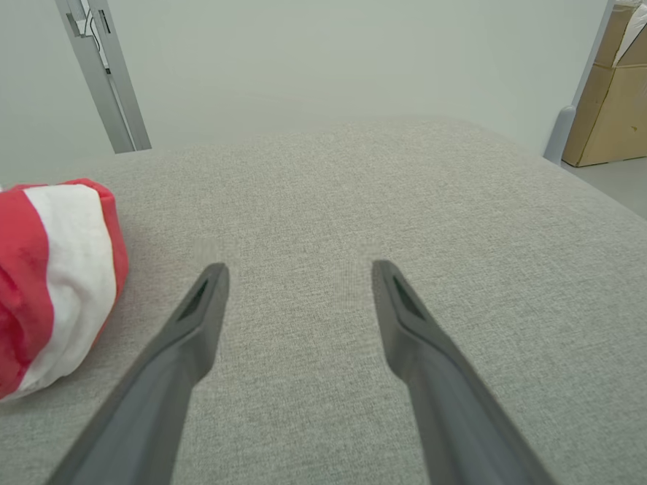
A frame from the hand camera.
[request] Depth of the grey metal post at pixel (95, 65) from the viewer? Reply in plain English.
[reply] By my estimate, the grey metal post at pixel (95, 65) is 593 mm from the camera.
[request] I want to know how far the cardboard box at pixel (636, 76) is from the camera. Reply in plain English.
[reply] From the viewpoint of this photo, the cardboard box at pixel (636, 76) is 1043 mm away.
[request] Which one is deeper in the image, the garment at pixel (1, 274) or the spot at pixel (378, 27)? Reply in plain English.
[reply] Between the spot at pixel (378, 27) and the garment at pixel (1, 274), the object deeper in the scene is the spot at pixel (378, 27).
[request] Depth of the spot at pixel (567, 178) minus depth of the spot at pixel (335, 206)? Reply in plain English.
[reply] The front-to-back separation from the spot at pixel (335, 206) back to the spot at pixel (567, 178) is 49 mm.
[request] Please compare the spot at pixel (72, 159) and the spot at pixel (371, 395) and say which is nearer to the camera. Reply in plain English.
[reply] For the spot at pixel (72, 159) versus the spot at pixel (371, 395), closer to the camera is the spot at pixel (371, 395).
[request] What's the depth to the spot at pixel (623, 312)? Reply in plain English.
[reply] The camera is separated from the spot at pixel (623, 312) by 223 mm.
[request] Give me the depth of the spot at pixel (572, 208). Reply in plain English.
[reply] The camera is separated from the spot at pixel (572, 208) by 309 mm.
